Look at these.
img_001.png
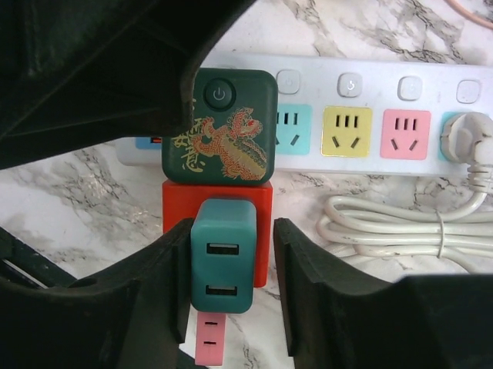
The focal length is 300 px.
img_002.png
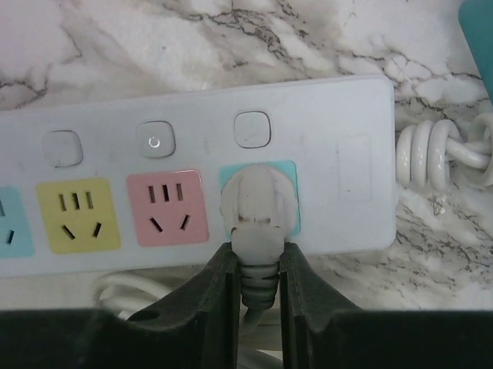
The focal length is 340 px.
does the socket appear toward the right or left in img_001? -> right
